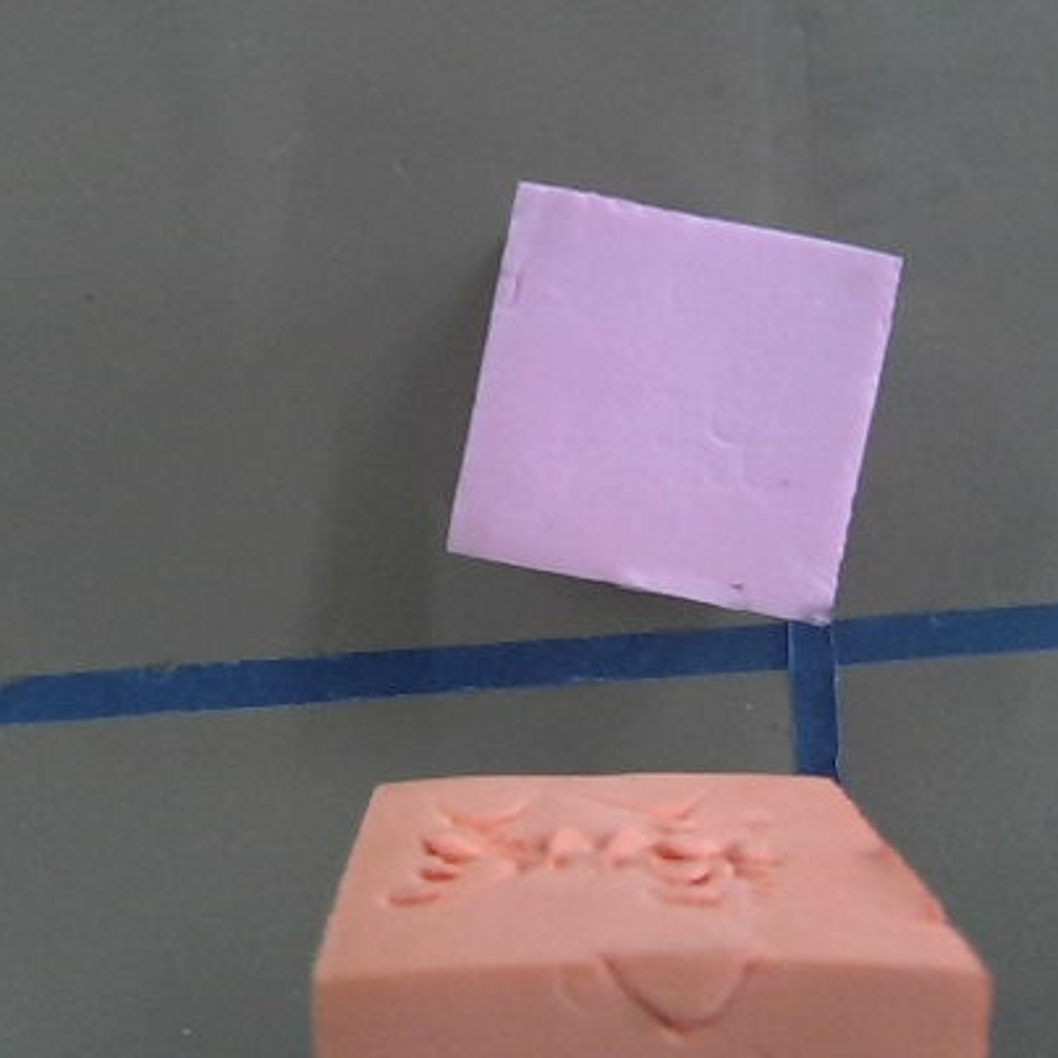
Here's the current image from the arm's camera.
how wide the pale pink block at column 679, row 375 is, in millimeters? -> 61
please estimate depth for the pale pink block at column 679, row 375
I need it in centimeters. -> 19.1
